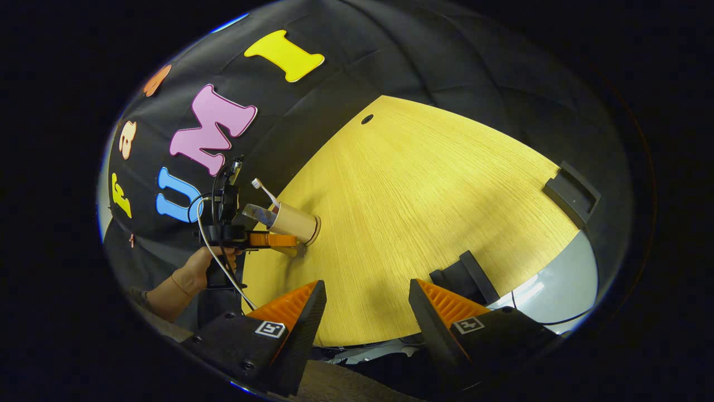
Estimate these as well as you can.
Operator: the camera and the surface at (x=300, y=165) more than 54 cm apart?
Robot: Yes.
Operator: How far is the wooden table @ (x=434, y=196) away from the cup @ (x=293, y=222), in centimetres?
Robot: 29.9 cm.
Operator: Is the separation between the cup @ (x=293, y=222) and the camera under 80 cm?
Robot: Yes.
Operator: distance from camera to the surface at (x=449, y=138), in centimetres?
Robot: 26.3 cm.
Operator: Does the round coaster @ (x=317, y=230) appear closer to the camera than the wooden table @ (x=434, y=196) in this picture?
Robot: No.
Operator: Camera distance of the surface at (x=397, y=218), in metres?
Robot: 0.268 m.
